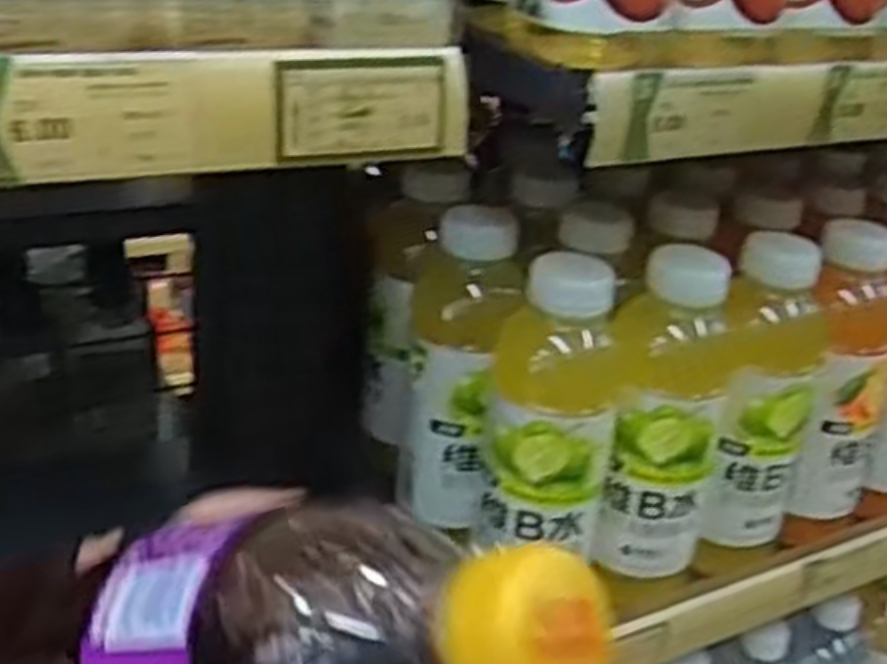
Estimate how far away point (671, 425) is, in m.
0.549
